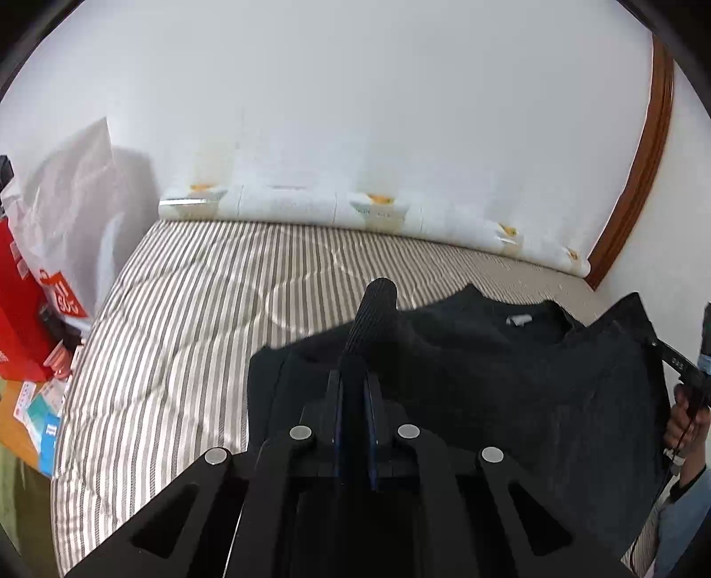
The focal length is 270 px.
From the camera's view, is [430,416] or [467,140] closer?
[430,416]

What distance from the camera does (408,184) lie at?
36.8 cm

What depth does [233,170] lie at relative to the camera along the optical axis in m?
0.314

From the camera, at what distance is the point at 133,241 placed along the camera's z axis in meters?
0.289

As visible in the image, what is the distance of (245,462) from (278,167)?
1.154 ft

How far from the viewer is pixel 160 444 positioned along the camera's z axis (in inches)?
5.06

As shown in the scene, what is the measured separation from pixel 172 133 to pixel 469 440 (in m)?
0.470

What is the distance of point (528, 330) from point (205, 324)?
0.326 metres

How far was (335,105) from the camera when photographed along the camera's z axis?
28.0 cm

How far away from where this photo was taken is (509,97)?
0.271 meters

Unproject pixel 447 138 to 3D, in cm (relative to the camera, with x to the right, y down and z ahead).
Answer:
(14.6, -24.3, 32.3)

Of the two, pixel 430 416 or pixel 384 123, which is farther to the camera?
pixel 384 123

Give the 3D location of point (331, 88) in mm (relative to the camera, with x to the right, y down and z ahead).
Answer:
(-21, -273, 263)

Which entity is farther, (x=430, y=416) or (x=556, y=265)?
(x=556, y=265)

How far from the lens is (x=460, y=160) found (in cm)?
34.8

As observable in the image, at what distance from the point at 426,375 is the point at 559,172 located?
19.93 inches

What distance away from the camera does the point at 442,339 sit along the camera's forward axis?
0.212 metres

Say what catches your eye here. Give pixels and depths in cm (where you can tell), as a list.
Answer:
- black knit sweater [525,378]: 20.2 cm
- striped quilted mattress [186,320]: 20.4 cm
- white plastic bag [66,190]
- rolled white sheet [355,208]: 33.6 cm
